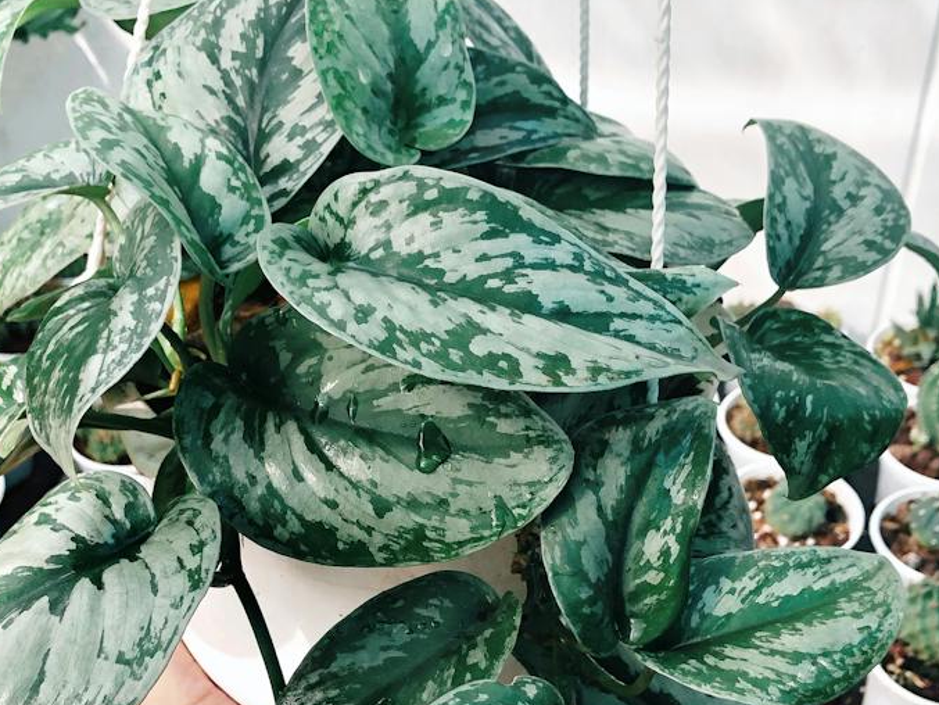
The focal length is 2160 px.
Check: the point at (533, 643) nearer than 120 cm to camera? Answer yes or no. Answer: Yes
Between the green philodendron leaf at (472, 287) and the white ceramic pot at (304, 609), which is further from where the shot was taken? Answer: The white ceramic pot
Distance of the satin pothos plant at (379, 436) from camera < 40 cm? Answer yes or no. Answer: No
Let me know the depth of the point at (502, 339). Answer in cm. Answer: About 60.7 cm
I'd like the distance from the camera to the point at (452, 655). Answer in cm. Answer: About 67.0 cm
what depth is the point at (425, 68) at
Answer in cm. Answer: About 68.1 cm
